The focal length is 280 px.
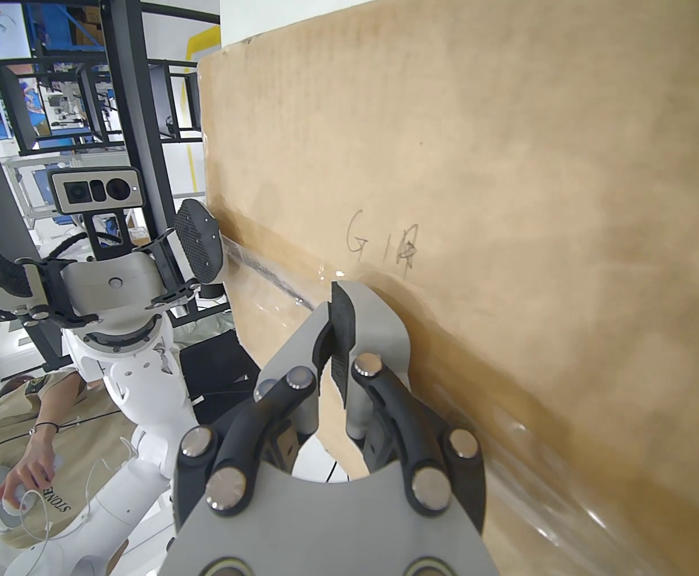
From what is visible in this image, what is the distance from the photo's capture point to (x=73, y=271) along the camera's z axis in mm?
168

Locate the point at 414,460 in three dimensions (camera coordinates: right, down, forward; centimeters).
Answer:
(1.5, 4.1, 6.3)

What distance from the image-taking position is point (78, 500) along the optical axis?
57.7 cm

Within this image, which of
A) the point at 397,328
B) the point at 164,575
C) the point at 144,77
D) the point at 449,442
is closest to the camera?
the point at 164,575

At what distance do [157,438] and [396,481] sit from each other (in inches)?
20.47

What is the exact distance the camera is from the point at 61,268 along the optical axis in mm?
164

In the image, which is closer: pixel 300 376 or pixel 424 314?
pixel 300 376

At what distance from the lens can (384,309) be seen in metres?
0.100

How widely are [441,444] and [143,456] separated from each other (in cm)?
59.4

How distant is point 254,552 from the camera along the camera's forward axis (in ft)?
0.162

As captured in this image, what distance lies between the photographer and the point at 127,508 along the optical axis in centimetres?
41.6

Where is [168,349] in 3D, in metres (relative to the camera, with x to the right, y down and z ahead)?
(-0.226, 0.079, 0.333)

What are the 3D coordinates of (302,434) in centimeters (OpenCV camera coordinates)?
(-1.5, 4.7, 8.6)

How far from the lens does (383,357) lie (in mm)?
91

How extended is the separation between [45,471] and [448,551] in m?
0.942

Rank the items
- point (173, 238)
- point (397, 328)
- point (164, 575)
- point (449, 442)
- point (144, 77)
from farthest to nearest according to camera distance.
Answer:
point (144, 77), point (173, 238), point (397, 328), point (449, 442), point (164, 575)

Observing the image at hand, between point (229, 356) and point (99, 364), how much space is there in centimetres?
64.9

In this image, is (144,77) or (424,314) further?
(144,77)

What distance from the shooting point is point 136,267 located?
0.192 meters

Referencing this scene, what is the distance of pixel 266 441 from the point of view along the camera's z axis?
7.0 cm

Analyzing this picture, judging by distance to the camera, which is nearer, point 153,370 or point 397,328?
point 397,328

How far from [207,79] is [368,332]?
8.10 inches

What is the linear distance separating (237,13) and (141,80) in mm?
253
